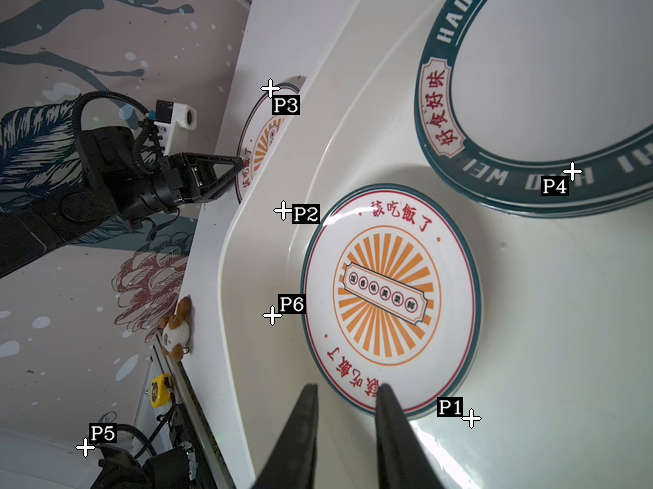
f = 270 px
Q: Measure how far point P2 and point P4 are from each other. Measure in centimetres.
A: 23.5
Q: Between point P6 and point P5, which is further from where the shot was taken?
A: point P5
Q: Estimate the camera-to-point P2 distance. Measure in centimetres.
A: 29.3
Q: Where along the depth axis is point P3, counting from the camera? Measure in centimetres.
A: 42.5
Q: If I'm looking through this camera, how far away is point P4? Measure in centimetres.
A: 14.0
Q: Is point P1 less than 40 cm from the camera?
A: yes
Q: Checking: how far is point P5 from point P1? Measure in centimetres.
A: 48.9
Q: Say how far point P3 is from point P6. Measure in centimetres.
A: 32.0
